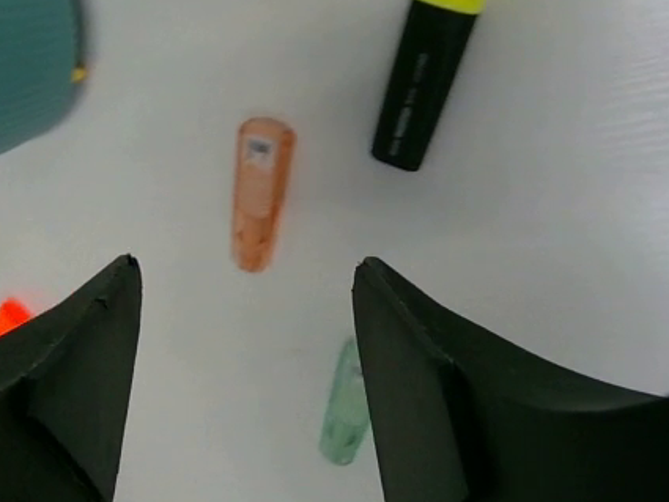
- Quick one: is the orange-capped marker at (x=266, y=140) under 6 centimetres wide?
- Yes
